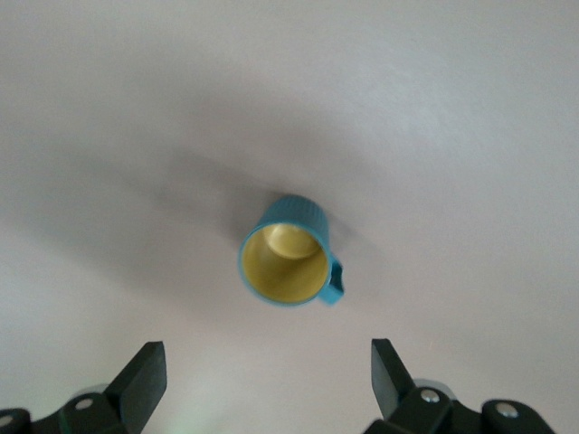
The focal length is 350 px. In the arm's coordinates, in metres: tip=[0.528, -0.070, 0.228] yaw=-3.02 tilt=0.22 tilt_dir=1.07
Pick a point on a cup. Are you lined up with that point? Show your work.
Cup: pixel (288, 266)
Going straight down, the gripper lands at: (307, 211)
Offset right in the image ≈ -0.019 m
Offset up in the image ≈ -0.054 m
Image right, in the arm's axes = (cos(yaw), sin(yaw)) = (cos(-3.02), sin(-3.02)) = (-0.993, -0.121)
Image up, in the arm's axes = (-sin(yaw), cos(yaw)) = (0.121, -0.993)
Move = offset right × image right + offset up × image up = -0.019 × (-0.993, -0.121) + (-0.054) × (0.121, -0.993) = (0.012, 0.056) m
New position = tip + move = (0.528, -0.070) + (0.012, 0.056) = (0.540, -0.014) m
Distance to move = √(0.012² + 0.056²) = 0.057 m
Lined up (within 0.02 m)? 0.057 ≥ 0.02, so no
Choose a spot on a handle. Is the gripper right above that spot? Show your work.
Handle: pixel (332, 291)
Going straight down, the gripper lands at: (307, 211)
Offset right in the image ≈ 0.029 m
Offset up in the image ≈ -0.054 m
Image right, in the arm's axes = (cos(yaw), sin(yaw)) = (cos(-3.02), sin(-3.02)) = (-0.993, -0.121)
Image up, in the arm's axes = (-sin(yaw), cos(yaw)) = (0.121, -0.993)
Move = offset right × image right + offset up × image up = 0.029 × (-0.993, -0.121) + (-0.054) × (0.121, -0.993) = (-0.035, 0.050) m
New position = tip + move = (0.528, -0.070) + (-0.035, 0.050) = (0.493, -0.020) m
Distance to move = √((-0.035)² + 0.050²) = 0.061 m
Lined up (within 0.02 m)? 0.061 ≥ 0.02, so no
